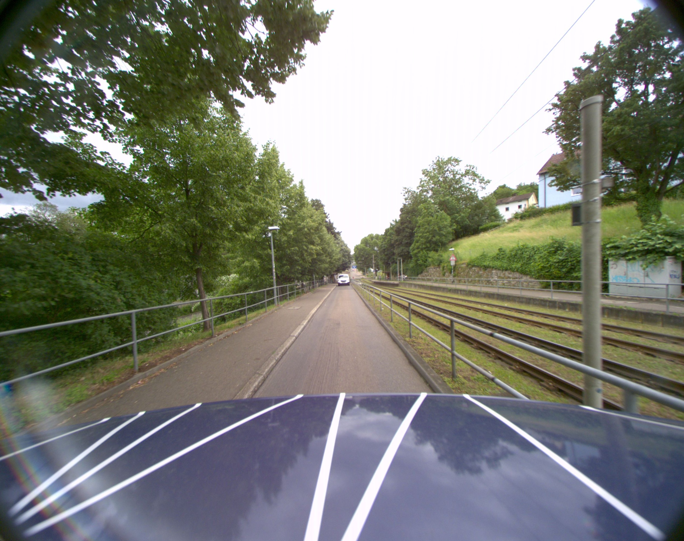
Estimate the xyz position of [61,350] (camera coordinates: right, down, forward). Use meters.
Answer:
(-4.61, 1.27, 3.93)

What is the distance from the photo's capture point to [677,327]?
679 cm

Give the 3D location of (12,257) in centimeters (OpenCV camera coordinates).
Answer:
(-506, -24, 367)

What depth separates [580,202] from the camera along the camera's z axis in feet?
93.4

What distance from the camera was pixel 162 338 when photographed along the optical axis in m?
5.00

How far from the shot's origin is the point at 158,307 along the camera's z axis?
5202 millimetres

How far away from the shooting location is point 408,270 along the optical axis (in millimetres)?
47209

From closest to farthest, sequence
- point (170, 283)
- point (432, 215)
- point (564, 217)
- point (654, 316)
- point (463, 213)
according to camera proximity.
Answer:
point (170, 283) → point (654, 316) → point (564, 217) → point (432, 215) → point (463, 213)

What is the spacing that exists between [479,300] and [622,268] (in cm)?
589

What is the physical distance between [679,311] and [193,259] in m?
14.6

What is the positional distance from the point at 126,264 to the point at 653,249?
56.8ft

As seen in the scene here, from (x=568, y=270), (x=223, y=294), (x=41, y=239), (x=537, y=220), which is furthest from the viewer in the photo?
(x=537, y=220)

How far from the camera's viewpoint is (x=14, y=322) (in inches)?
123

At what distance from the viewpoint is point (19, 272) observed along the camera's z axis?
13.0ft

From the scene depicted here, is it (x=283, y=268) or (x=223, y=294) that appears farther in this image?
(x=223, y=294)

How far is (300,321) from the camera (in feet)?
27.9

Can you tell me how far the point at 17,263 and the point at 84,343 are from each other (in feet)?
4.82

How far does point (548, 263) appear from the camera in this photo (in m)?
14.3

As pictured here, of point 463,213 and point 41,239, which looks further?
point 463,213

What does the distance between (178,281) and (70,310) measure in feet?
9.36

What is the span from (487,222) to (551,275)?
36189 millimetres

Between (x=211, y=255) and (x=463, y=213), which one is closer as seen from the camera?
(x=211, y=255)

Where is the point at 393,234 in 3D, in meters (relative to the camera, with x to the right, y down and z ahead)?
(12.22, -9.34, 58.76)
